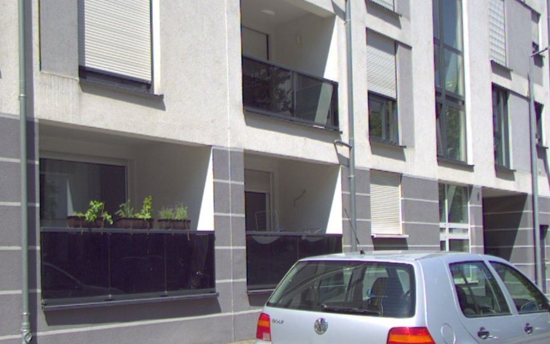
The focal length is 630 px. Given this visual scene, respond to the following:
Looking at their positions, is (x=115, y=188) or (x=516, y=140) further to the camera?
(x=516, y=140)

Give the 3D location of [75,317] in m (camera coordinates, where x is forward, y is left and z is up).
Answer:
(7.45, 2.47, -1.72)

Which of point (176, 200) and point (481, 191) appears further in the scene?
point (481, 191)

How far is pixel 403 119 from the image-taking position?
1483 centimetres

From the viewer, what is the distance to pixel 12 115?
710 cm

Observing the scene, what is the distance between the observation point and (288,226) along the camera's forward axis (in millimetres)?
13317

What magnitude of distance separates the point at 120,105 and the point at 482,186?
1550 centimetres

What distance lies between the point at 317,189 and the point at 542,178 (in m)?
11.0

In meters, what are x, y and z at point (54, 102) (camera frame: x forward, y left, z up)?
(7.63, 2.74, 0.86)

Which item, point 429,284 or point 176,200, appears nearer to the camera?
point 429,284

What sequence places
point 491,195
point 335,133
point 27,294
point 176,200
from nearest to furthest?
point 27,294
point 176,200
point 335,133
point 491,195

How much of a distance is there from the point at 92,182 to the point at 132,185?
1162 millimetres

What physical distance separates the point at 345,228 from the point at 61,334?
6.63 metres

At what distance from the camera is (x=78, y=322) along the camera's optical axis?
24.6 ft

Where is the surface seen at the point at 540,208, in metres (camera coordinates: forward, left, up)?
(20.67, -7.70, -1.13)

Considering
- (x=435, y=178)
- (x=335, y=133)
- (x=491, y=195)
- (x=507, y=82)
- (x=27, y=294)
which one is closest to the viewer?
(x=27, y=294)

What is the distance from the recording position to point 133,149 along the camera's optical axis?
35.9ft

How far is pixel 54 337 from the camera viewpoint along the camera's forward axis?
23.5ft

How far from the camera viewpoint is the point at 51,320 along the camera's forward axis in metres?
7.17

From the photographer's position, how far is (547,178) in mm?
21737

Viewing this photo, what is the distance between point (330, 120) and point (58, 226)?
6789 mm

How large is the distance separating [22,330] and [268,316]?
10.9 ft

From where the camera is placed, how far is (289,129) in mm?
11394
